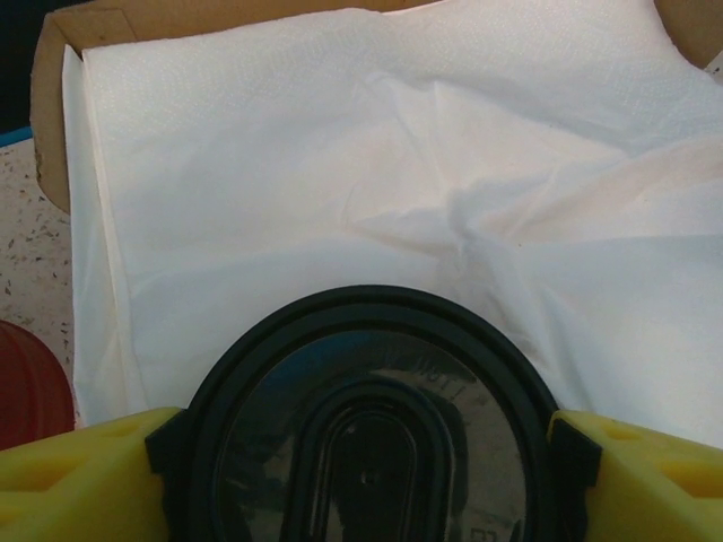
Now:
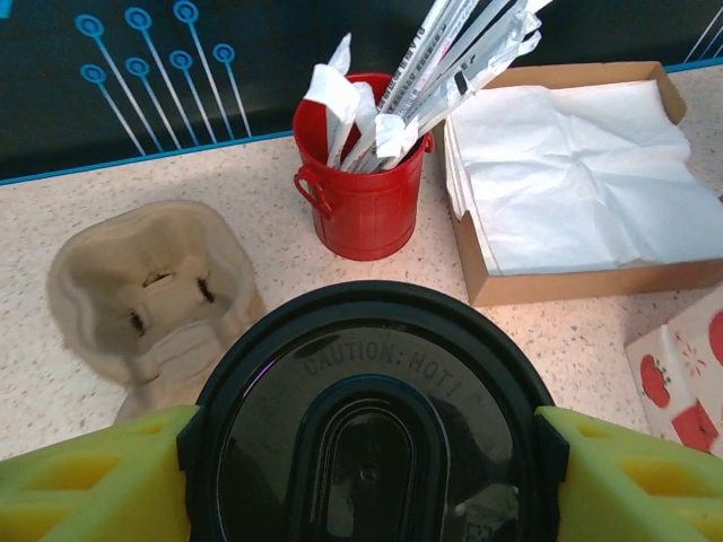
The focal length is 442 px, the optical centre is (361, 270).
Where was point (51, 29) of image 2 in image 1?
out of view
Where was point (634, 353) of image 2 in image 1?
out of view
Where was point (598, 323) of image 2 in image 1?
out of view
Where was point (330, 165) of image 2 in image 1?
out of view
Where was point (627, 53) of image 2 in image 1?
out of view
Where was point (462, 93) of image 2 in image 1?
out of view
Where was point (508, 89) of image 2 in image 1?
[270, 27]
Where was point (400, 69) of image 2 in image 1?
out of view
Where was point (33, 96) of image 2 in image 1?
out of view
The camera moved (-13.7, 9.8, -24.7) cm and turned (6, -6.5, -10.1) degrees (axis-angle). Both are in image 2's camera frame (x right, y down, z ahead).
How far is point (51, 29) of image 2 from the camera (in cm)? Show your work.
Match in image 1: out of view, so can't triangulate
Estimated depth ≈ 33.4 cm
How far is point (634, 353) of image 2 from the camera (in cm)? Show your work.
Match in image 1: out of view, so can't triangulate
Estimated depth ≈ 32.5 cm
